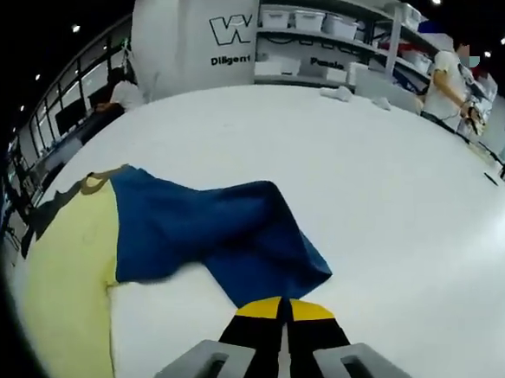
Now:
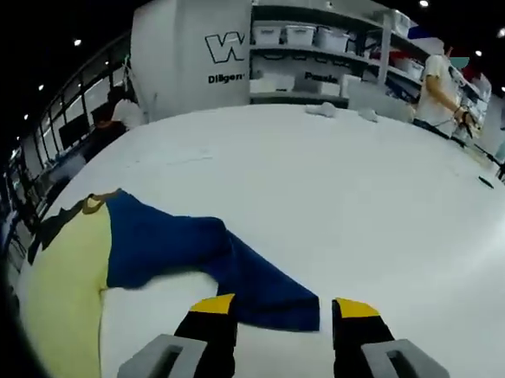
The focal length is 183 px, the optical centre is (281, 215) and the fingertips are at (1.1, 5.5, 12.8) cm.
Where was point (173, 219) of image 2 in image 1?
[197, 194]
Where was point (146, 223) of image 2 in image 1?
[161, 201]
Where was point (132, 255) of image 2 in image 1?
[145, 242]
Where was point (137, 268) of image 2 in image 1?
[151, 257]
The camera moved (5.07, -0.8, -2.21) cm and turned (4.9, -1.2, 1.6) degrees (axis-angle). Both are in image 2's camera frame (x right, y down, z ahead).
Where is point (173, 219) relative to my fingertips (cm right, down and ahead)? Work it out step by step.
Same point in image 1: (197, 194)
Lens distortion: too large to triangulate
Depth ~ 19.0 cm
Right of the camera ~ -12.7 cm
Down from the camera ~ 0.4 cm
Offset = (right, down, depth) - fingertips = (-12.7, 0.4, 19.0) - (1.1, 5.5, 12.8) = (-13.8, -5.1, 6.2) cm
Would the fingertips close on that exact spot? no
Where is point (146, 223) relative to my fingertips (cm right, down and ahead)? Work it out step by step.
Same point in image 1: (161, 201)
Lens distortion: too large to triangulate
Depth ~ 19.0 cm
Right of the camera ~ -17.4 cm
Down from the camera ~ 1.0 cm
Offset = (right, down, depth) - fingertips = (-17.4, 1.0, 19.0) - (1.1, 5.5, 12.8) = (-18.5, -4.5, 6.2) cm
Would the fingertips close on that exact spot? no
